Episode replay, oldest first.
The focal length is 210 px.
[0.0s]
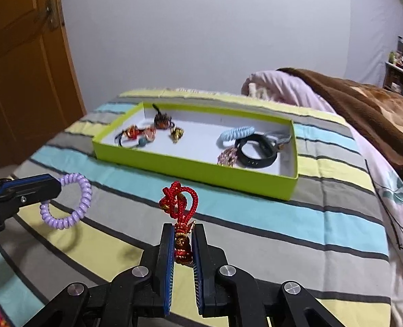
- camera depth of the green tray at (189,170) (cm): 24
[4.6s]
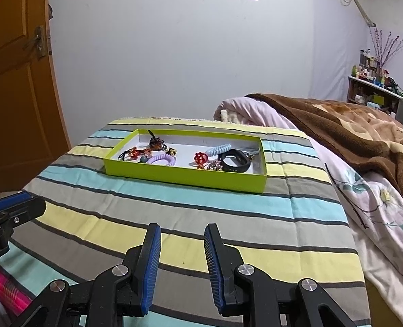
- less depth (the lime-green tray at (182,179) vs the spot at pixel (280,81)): lime-green tray at (182,179)
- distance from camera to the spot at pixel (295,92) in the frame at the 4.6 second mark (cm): 171
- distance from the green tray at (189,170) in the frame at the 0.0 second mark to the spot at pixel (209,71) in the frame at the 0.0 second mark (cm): 125
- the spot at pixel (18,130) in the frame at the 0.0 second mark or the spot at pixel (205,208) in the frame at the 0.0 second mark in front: spot at pixel (205,208) in the frame at the 0.0 second mark
